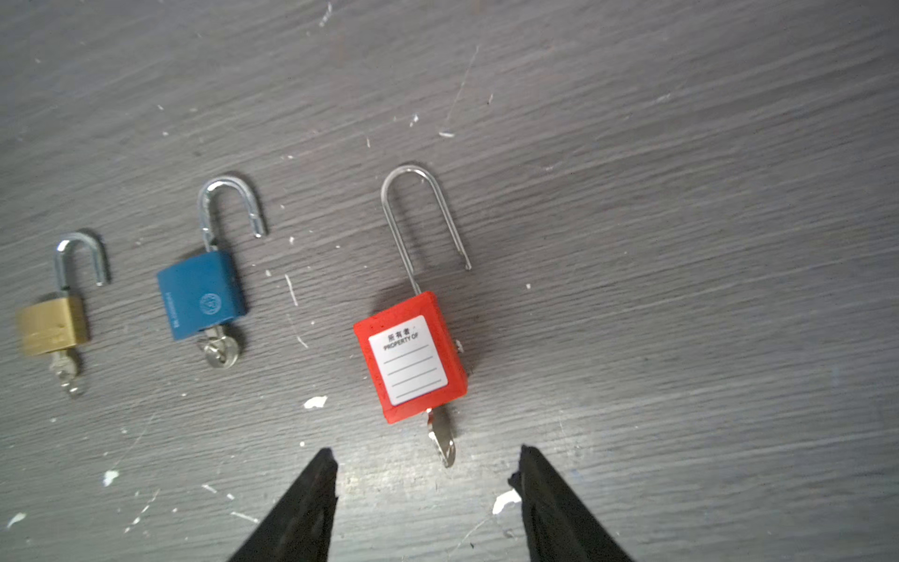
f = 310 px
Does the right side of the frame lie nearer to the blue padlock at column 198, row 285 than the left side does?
no

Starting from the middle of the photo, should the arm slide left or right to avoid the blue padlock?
right

